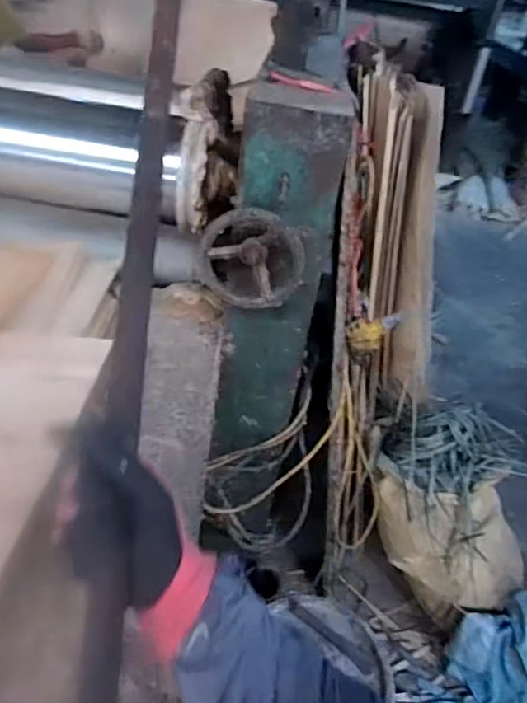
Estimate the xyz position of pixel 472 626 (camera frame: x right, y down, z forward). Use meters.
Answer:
(0.503, 0.664, 1.327)

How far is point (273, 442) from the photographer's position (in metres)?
1.198

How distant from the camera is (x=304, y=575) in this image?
62.15 inches

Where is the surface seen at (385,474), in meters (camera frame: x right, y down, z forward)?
(0.307, 0.310, 1.397)

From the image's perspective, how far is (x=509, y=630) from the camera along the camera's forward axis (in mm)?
1351

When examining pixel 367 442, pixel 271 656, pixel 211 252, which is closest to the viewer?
pixel 271 656

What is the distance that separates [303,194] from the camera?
2.879ft

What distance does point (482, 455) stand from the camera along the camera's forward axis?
1369 mm

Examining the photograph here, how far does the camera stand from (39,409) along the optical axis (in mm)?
733

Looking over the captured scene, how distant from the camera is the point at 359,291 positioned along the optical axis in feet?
3.515

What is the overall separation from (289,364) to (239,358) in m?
0.104

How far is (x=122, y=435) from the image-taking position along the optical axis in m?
0.374

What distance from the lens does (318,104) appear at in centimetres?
83.3

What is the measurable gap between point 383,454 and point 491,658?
1.809ft

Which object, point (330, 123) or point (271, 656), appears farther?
point (330, 123)

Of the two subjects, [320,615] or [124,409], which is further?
[320,615]

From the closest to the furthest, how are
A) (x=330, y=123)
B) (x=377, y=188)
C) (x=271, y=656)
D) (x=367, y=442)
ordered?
(x=271, y=656) → (x=330, y=123) → (x=377, y=188) → (x=367, y=442)

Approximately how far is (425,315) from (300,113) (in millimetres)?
718

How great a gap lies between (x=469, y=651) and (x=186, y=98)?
1411 mm

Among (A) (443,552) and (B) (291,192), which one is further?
(A) (443,552)

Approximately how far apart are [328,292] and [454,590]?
3.003ft

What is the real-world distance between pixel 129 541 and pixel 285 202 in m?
0.639

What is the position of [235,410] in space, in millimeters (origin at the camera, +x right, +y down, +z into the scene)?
(-57, 119, 1128)
